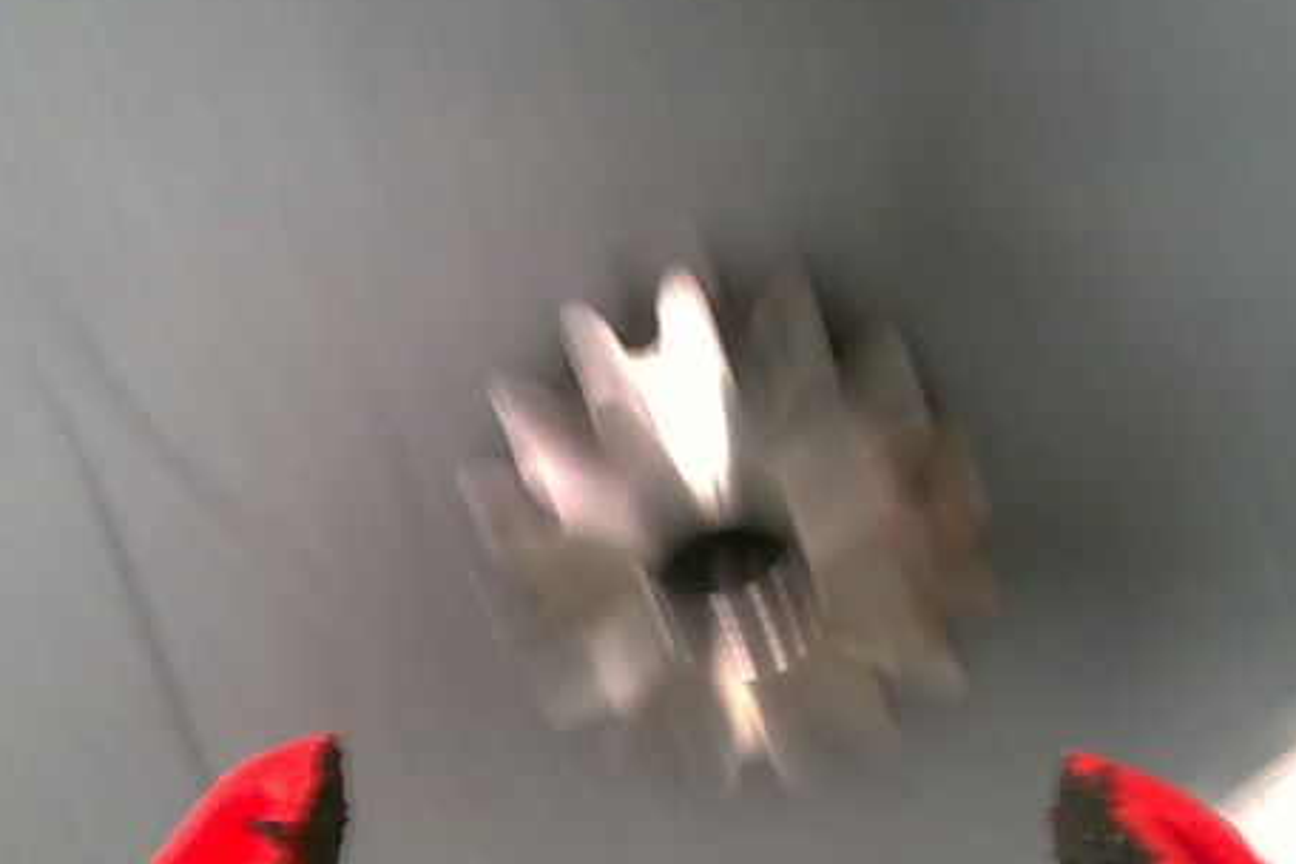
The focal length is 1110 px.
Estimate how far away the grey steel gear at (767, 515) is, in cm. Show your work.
Actual size ≈ 6.3 cm
Edges: (492, 610), (963, 449)
Size in the image = √((963 − 492)² + (610 − 449)²) = 498 px
Distance from the camera = focal length × actual size / size in the image = 1110 × 6.3 / 498 = 14.0 cm
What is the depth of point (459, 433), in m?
0.14
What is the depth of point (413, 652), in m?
0.15
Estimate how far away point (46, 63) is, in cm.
12.2
